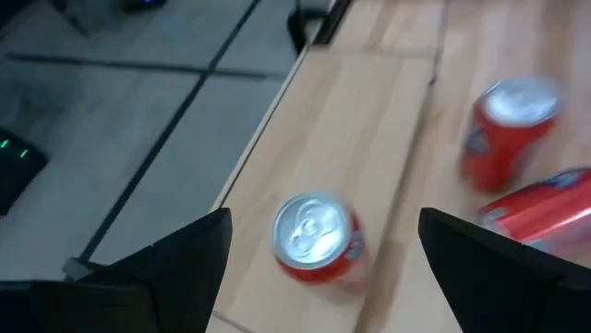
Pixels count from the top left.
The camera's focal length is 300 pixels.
- From the fingertips, how far forward (along the gripper axis) is the red canned beverage at [319, 244]?
- Around 0.080 meters forward.
- Which way, up or down in its own camera frame, should the end effector shift to point directly at the red canned beverage at [319, 244]?
- Move the hand down.
- How far do the fingertips need to slide left or right to match up with the red can at [540, 215]?
- Best guess: 0.197 meters to the right.
